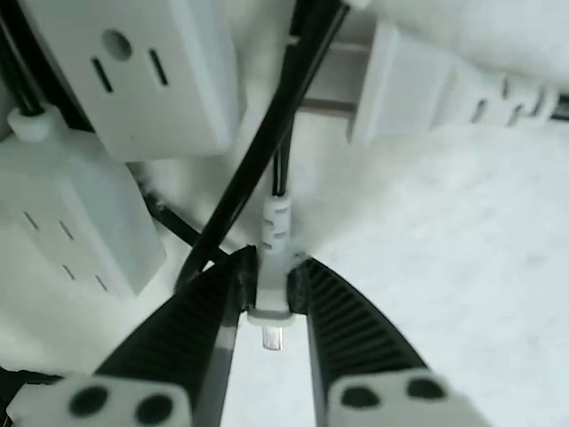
How far is point 66,246 away from point 291,182, in cm?
Straight-line distance, point 66,246 to point 291,182: 6.0 cm.
Can you tell how far point 286,67 is from the camera, in cm?
In this image, the depth of point 286,67 is roughly 8.3 cm.
At what distance from the camera does point 66,246 appear, in cm?
Along the camera's viewing axis, point 66,246 is 10.3 cm out.
Point 291,182 and point 378,290: how much farther off is the second one, in cm?
Subtracting the depth of point 291,182 from that of point 378,290 gives 2.1 cm.
Depth comparison between point 14,369 and point 502,144: which is farther?
Between point 14,369 and point 502,144, the object deeper in the scene is point 14,369.
what is distance of point 174,145 to the camera
Report lengths in cm.
Point 174,145 appears at a camera distance of 8.1 cm.
How far is point 502,144 away from point 174,145, in cm?
Point 502,144 and point 174,145 are 7.1 cm apart.
How far is point 14,369 to point 378,290, in cm?
The distance separating point 14,369 and point 378,290 is roughly 22.1 cm.
